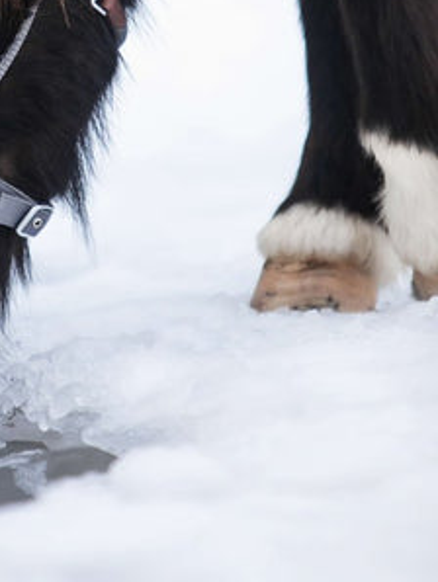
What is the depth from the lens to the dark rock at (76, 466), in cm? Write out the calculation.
Opposite edges: (44, 468), (116, 456)
Real size across the view ≈ 5.7 cm
Size in pixels = √((116 − 44)² + (468 − 456)²) = 73 px
Focal length ≈ 6430 px
Distance from the camera = focal length × real size / size in pixels = 6430 × 5.7 / 73 = 502.1 cm
